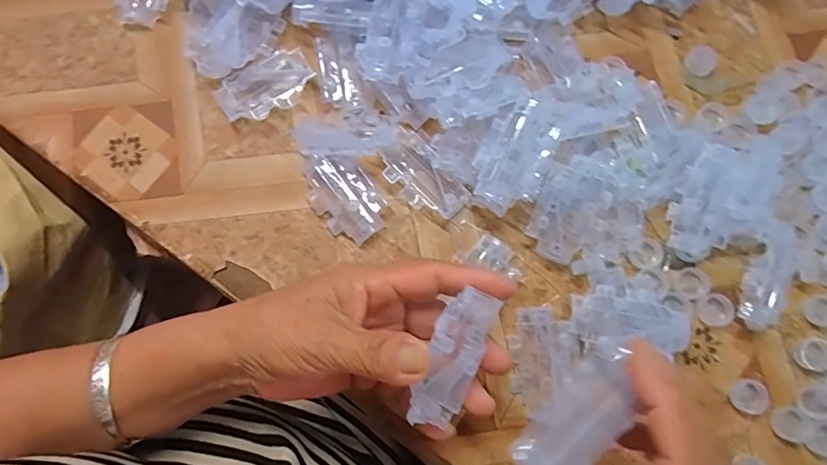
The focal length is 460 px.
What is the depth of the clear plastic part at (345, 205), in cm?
31.5
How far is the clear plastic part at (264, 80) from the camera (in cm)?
33.6
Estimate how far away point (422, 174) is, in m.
0.309
